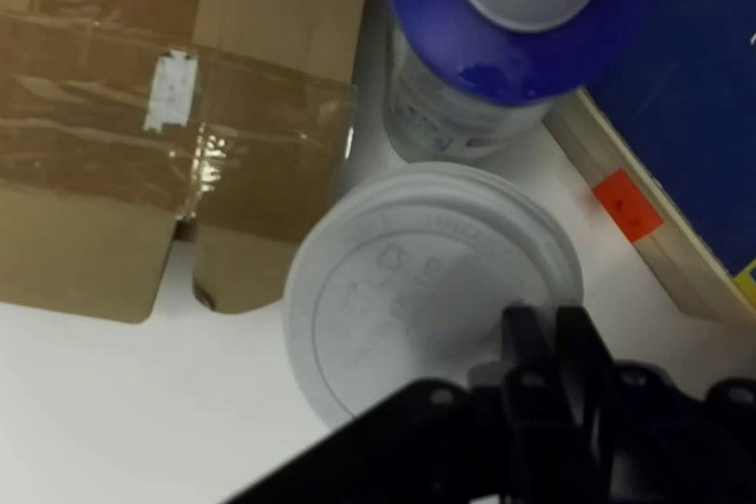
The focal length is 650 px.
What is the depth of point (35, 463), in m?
0.254
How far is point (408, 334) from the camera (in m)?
0.180
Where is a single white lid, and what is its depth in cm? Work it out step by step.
Pixel: (403, 295)
Edges: (289, 359), (536, 205)
Span in the image = √((536 - 289)² + (359 - 205)²) = 291 px
True span ≈ 8.2 cm
Depth = focal length · true span / span in the image = 650 · 8.2 / 291 = 18.3 cm
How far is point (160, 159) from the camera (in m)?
0.197
